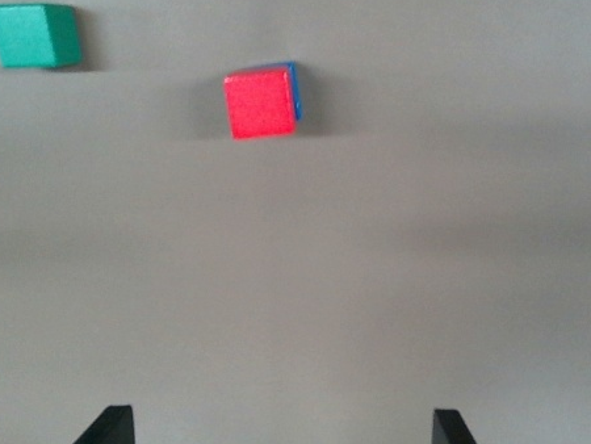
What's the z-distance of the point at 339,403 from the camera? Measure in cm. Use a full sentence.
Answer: Along the camera's viewing axis, the point at 339,403 is 61.4 centimetres out.
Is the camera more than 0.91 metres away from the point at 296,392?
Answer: no
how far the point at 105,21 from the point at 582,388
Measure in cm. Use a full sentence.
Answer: A straight line from the point at 105,21 to the point at 582,388 would be 65.6 centimetres long.
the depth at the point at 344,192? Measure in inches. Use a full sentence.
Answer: In camera coordinates, the point at 344,192 has a depth of 20.4 inches.
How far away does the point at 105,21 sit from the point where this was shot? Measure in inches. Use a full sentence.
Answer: Relative to the camera, the point at 105,21 sits at a depth of 18.6 inches.
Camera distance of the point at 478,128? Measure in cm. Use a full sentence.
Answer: The camera sees the point at 478,128 at a depth of 48.8 centimetres.
